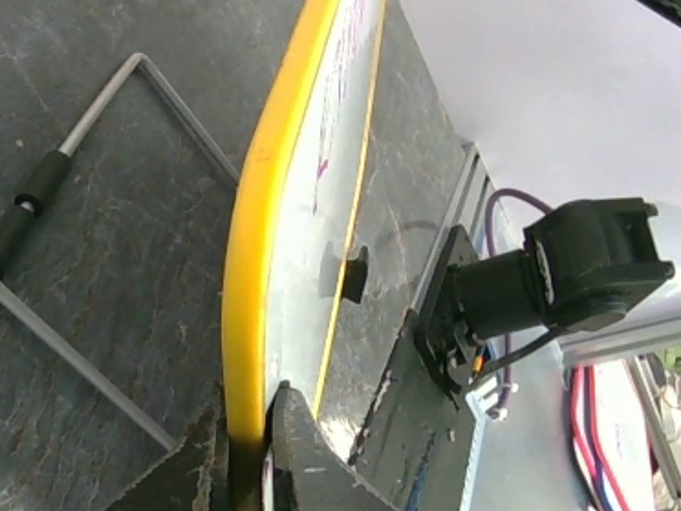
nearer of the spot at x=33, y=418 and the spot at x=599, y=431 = the spot at x=33, y=418
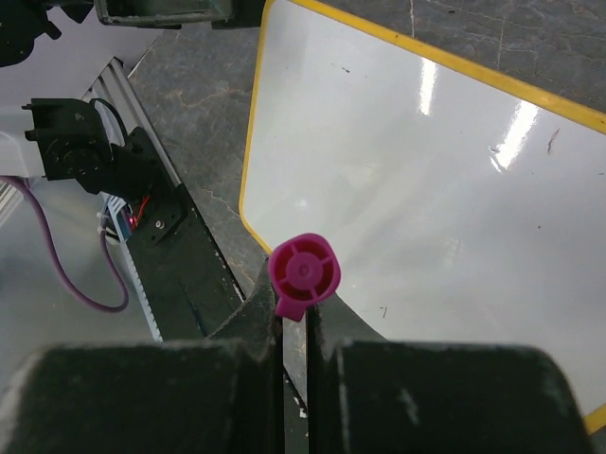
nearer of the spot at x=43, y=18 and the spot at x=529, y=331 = the spot at x=529, y=331
